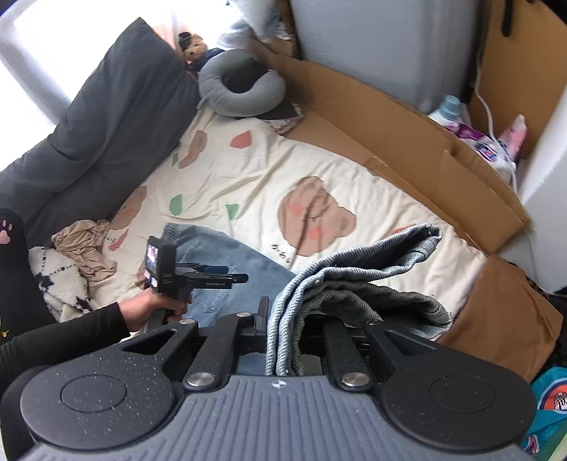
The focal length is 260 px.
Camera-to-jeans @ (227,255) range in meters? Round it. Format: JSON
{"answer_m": 0.65}
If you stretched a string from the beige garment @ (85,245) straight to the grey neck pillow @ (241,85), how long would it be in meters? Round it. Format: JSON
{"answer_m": 0.75}
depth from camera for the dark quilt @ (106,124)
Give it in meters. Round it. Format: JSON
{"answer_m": 0.63}
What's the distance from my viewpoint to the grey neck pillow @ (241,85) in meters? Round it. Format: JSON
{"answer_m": 0.75}
